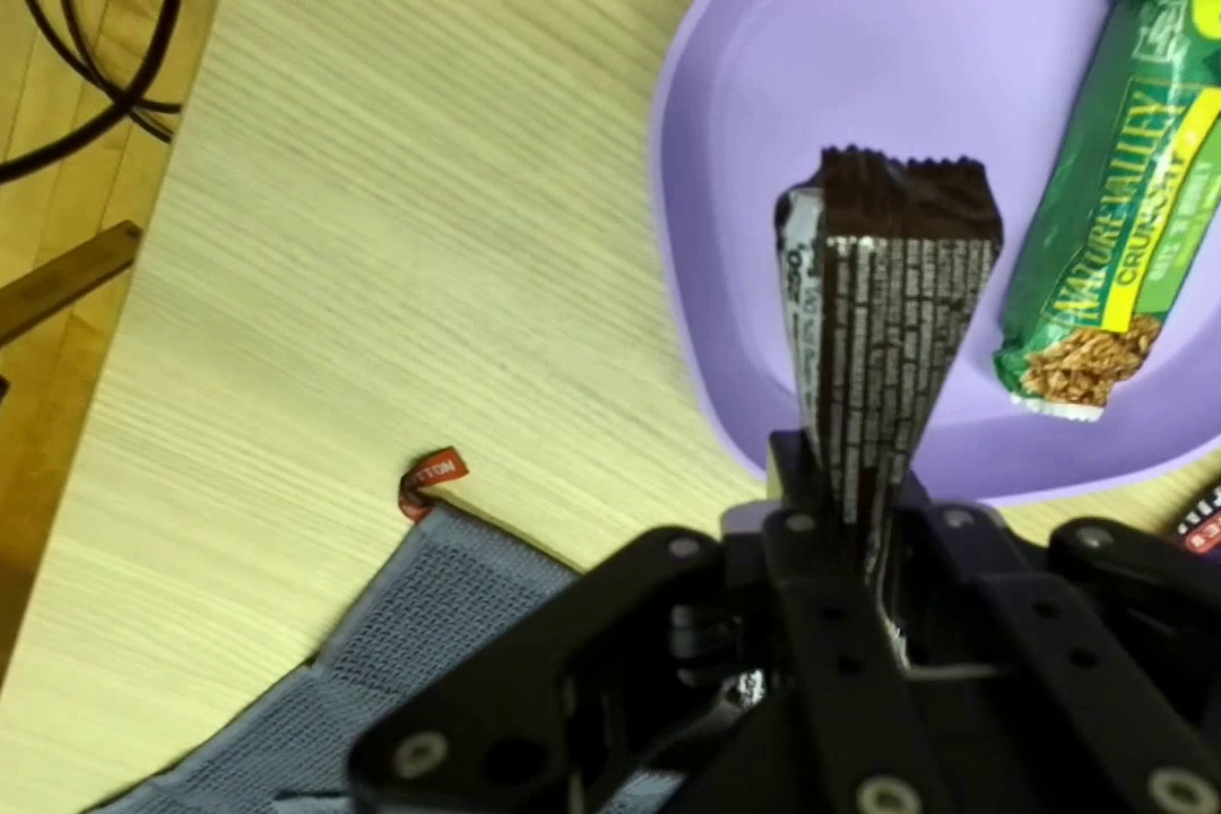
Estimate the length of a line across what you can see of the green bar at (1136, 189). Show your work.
Actual size: about 4.3 cm
Endpoints: (1059, 152), (1210, 224)
Apparent size = sqrt((1210 - 1059)^2 + (224 - 152)^2) = 167 px
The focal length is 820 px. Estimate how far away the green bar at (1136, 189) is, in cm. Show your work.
Depth = focal length * actual size / apparent size = 820 * 4.3 / 167 = 21.1 cm
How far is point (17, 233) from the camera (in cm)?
108.5
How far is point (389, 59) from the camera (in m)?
0.230
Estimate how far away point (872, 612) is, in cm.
9.6
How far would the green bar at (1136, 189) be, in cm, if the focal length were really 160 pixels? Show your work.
Depth = focal length * actual size / apparent size = 160 * 4.3 / 167 = 4.1 cm
